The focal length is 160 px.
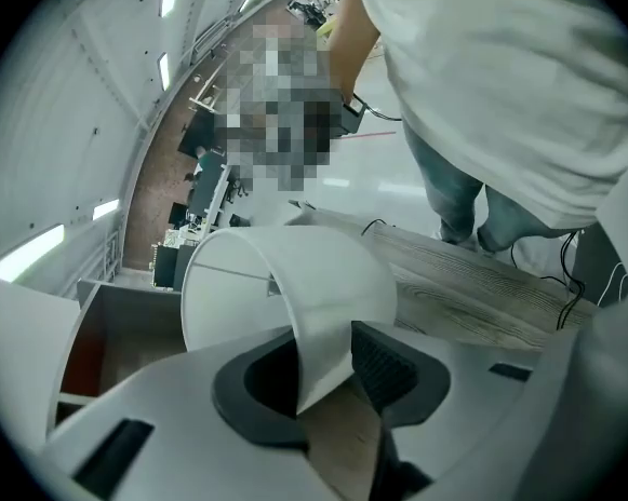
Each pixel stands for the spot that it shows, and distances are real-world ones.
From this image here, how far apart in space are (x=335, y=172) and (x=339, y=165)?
0.082 meters

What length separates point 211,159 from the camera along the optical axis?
5.415ft

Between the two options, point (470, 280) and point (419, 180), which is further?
point (419, 180)

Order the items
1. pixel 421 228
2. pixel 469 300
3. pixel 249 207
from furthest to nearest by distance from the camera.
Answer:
pixel 249 207 → pixel 421 228 → pixel 469 300

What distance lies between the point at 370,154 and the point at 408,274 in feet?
4.652

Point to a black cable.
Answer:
(582, 286)

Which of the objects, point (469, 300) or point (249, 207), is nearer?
point (469, 300)

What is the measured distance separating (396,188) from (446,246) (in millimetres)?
1043

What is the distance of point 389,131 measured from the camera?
1234 millimetres

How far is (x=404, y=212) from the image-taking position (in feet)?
3.538

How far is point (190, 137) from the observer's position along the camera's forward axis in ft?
9.234

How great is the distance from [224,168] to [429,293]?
7.528 feet

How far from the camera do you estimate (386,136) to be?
125.3cm

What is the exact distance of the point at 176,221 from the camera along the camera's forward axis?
341.0 cm

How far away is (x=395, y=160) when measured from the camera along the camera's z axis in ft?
3.850

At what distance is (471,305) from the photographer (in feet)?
0.778

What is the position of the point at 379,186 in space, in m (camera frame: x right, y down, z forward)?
(0.545, -0.537, 1.236)

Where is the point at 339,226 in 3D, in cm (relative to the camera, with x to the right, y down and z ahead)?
(8.5, -8.1, 52.9)
